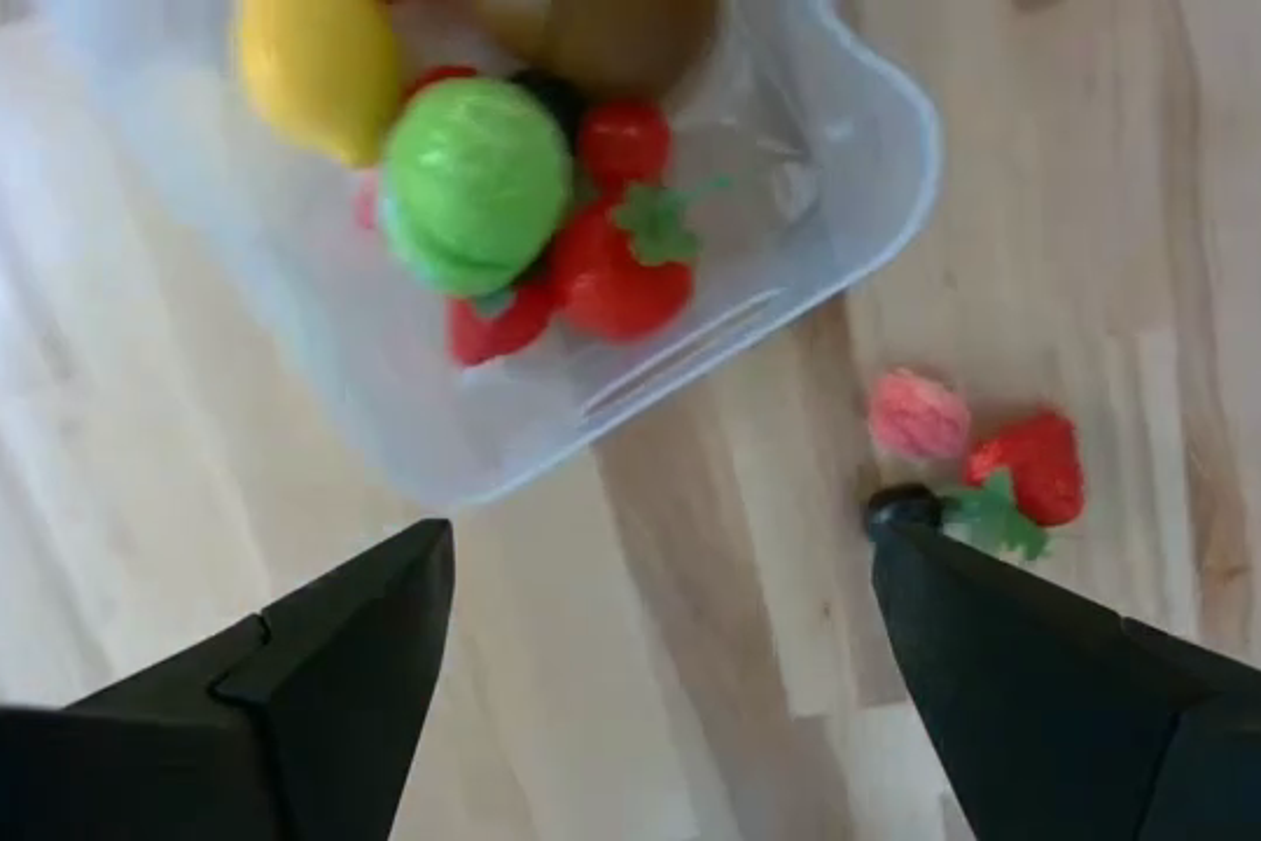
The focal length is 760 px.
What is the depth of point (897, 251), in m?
0.218
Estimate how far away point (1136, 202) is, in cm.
20.6
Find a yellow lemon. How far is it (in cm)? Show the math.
Position in the image: (316, 59)
Edge pixels: (244, 84), (407, 84)
Apparent span = 407 - 244 = 163 px
Real span: about 4.2 cm
Depth = focal length * real span / apparent span = 760 * 4.2 / 163 = 19.6 cm
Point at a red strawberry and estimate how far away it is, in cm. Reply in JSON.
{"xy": [1028, 463], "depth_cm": 20.5}
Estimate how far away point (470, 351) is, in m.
0.215
